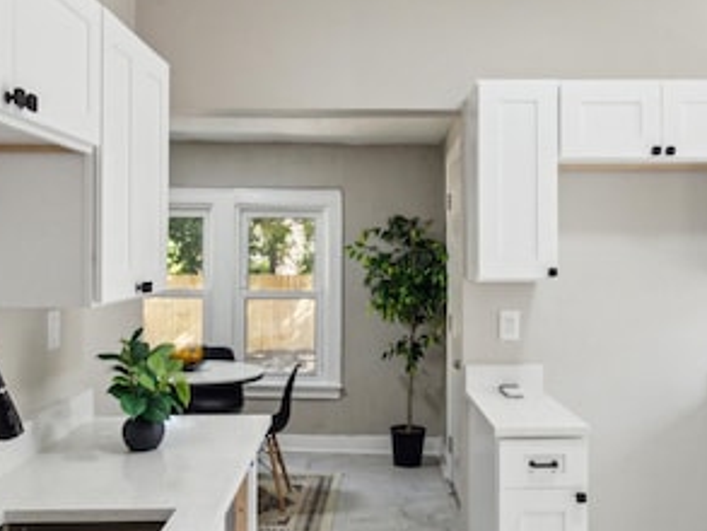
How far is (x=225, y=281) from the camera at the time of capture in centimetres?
649

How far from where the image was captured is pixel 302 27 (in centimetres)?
345

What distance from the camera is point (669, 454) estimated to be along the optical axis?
3.53m

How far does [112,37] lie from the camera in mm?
2250

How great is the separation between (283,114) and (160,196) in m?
0.96

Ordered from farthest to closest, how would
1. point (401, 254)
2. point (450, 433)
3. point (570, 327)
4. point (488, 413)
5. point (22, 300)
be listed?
point (401, 254) → point (450, 433) → point (570, 327) → point (488, 413) → point (22, 300)

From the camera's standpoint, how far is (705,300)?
3.53 meters

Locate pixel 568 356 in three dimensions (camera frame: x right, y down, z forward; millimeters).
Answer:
(914, 385, 3533)

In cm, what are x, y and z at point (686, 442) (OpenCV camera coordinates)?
(142, 75, 353)

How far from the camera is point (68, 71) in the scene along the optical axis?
6.30ft

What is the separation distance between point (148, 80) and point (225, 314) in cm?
404

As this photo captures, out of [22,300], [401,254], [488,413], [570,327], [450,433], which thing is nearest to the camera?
[22,300]

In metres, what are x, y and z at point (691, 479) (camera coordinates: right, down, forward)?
(1.44, 0.91, 3.53)

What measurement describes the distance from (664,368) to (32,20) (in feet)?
9.36

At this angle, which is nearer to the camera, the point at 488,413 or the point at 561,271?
the point at 488,413

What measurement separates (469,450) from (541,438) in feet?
2.16

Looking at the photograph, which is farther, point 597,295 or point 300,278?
point 300,278

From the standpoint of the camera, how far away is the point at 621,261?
3.54 m

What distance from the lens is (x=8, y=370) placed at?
7.74ft

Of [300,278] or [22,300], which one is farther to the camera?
[300,278]

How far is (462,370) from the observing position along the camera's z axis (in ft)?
11.8

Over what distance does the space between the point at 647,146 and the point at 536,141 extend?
17.1 inches

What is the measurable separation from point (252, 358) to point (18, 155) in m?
4.56
